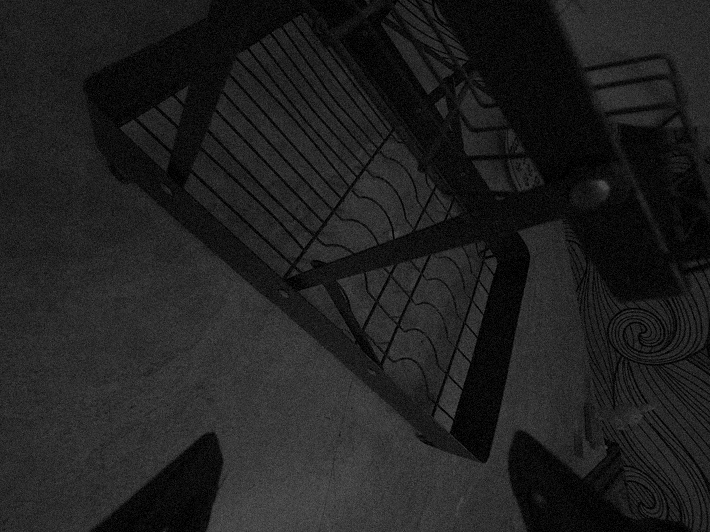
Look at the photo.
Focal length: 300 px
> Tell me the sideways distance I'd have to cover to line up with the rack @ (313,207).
49 millimeters left
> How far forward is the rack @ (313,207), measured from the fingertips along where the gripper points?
240 millimeters
